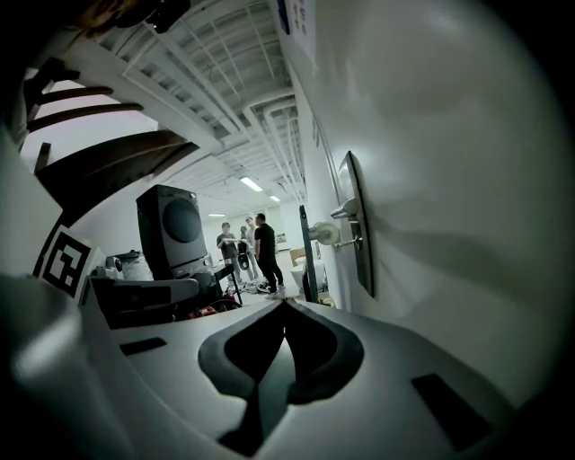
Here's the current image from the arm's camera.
The z-distance from the camera to pixel (x=261, y=166) is 2.93 m.
Of pixel (x=195, y=147) and pixel (x=382, y=127), the one sitting further away is pixel (x=195, y=147).
Measured point to point, pixel (x=195, y=147) and pixel (x=261, y=166) are 1.63 m apart.
In this image, the depth of pixel (x=395, y=274) is roughly 0.17 m.
